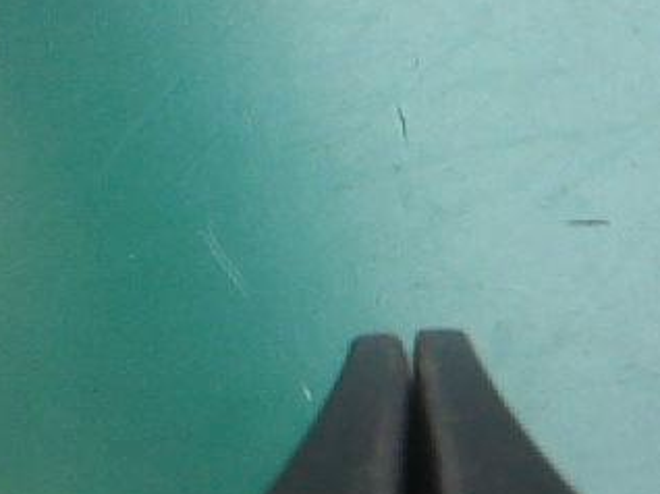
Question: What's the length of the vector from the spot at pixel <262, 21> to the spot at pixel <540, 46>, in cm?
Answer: Approximately 7 cm

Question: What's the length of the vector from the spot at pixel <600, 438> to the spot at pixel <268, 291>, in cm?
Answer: Approximately 8 cm

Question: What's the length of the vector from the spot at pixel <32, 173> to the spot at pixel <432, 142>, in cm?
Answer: Approximately 10 cm

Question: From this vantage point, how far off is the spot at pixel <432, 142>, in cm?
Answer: Approximately 25 cm

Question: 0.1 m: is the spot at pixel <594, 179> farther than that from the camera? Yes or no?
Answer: Yes

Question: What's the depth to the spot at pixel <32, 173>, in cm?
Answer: Approximately 26 cm

